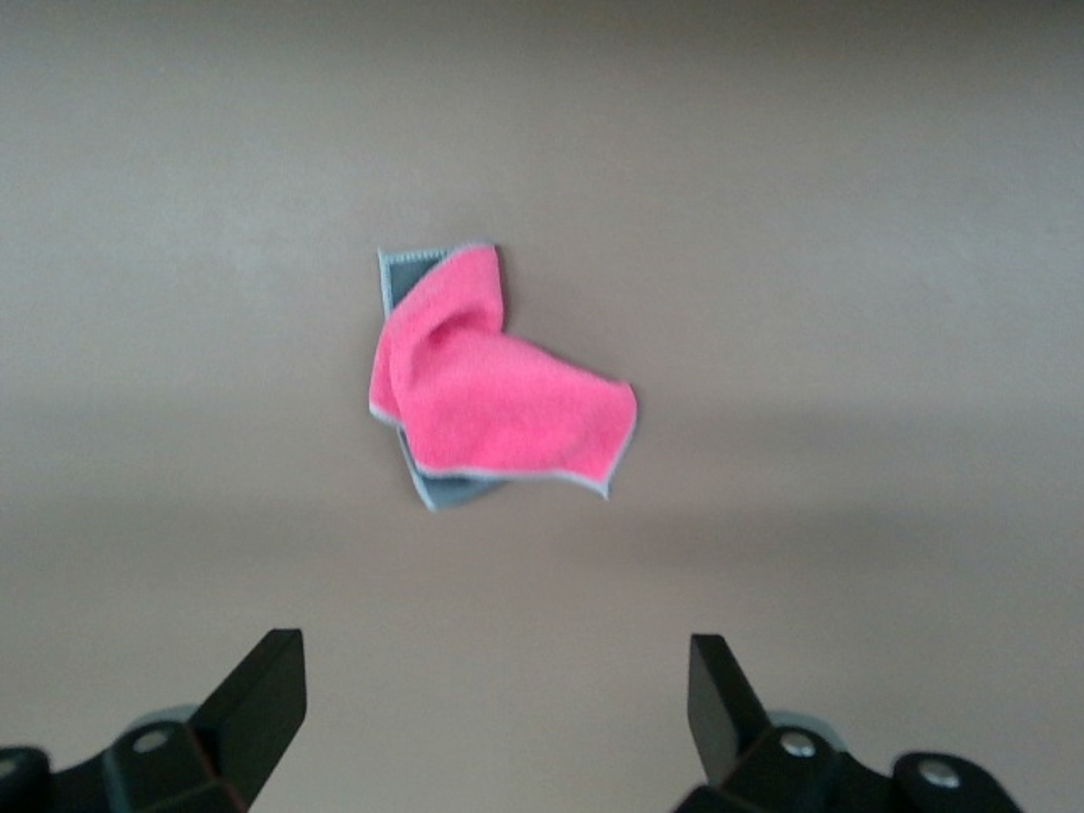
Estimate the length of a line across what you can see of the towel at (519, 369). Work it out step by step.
Physical size ≈ 15.0 cm
Edge pixels: (376, 358), (598, 376)
Apparent size = √((598 − 376)² + (376 − 358)²) = 223 px
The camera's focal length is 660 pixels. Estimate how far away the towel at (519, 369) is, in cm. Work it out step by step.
Distance = focal length × physical size / apparent size = 660 × 15.0 / 223 = 44.4 cm
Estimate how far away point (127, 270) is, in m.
0.454
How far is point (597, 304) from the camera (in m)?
0.450
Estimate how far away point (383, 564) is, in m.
0.481
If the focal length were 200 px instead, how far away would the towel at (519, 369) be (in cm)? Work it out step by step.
Distance = focal length × physical size / apparent size = 200 × 15.0 / 223 = 13.5 cm
